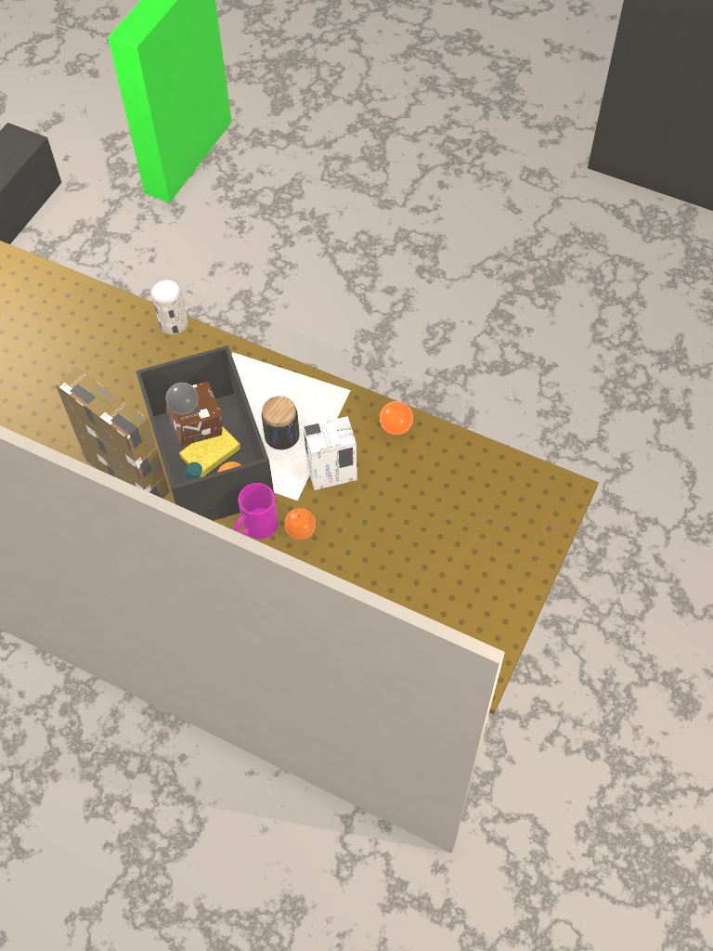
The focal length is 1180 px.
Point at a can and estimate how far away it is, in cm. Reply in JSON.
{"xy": [169, 306], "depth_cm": 262.8}
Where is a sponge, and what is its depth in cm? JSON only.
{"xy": [211, 452], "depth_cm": 252.0}
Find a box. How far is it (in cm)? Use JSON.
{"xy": [112, 433], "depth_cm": 228.1}
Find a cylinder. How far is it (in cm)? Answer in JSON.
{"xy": [193, 471], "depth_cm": 246.5}
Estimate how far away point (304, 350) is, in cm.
344.3
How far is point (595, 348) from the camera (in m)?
3.435
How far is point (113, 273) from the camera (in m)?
3.597
